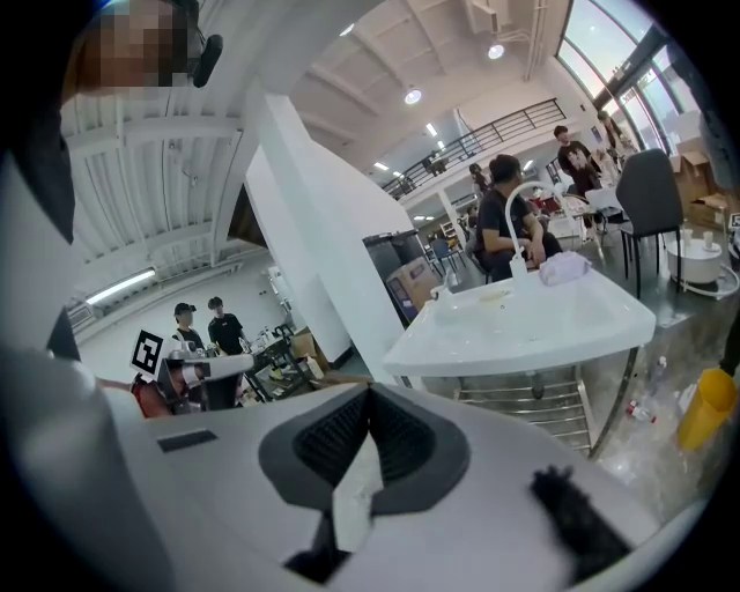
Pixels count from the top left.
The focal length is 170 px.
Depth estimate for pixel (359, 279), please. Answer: about 0.90 m
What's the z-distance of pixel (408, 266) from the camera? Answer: about 1.36 m
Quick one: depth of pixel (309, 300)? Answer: about 1.68 m
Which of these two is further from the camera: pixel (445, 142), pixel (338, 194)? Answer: pixel (445, 142)
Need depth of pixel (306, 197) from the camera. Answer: about 0.79 m
